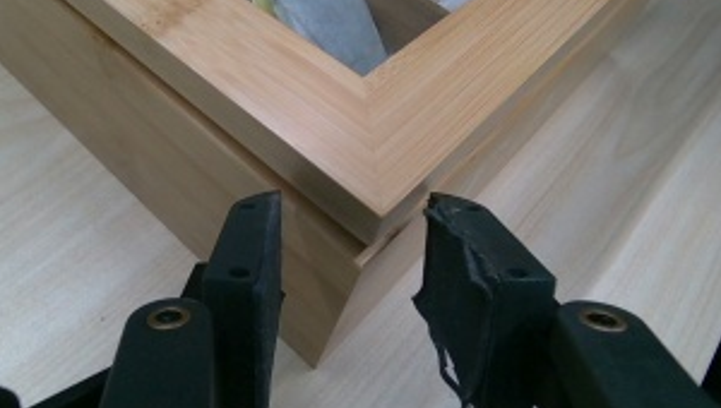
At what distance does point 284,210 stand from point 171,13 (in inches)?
2.06

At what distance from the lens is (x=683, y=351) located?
0.640ft

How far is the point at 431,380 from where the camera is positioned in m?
0.171

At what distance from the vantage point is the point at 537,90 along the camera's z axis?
0.138 meters

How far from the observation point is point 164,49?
0.344ft

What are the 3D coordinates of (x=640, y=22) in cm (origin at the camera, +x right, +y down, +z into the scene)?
(15.4, -10.0, 30.4)

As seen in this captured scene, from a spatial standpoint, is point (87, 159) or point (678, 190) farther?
point (678, 190)

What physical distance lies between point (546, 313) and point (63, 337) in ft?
0.476

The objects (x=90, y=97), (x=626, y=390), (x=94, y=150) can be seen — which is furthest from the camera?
(x=94, y=150)

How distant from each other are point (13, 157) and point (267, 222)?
0.500ft

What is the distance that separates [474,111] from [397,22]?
2.53 inches

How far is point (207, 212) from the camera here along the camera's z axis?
0.471ft

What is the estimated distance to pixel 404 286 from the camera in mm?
187

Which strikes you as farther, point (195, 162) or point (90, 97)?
point (90, 97)

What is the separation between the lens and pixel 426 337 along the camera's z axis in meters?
0.179

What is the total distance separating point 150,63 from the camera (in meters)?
0.113

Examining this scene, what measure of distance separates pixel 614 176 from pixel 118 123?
0.201 meters

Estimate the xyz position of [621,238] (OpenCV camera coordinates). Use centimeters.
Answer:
(10.4, 1.4, 21.8)

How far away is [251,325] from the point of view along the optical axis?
0.238 ft

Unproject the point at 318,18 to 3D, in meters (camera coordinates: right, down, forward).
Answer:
(-0.012, -0.051, 0.143)

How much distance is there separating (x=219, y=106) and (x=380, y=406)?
0.108 meters

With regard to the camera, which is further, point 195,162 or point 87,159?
point 87,159

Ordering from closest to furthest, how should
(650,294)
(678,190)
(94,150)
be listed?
(94,150) < (650,294) < (678,190)
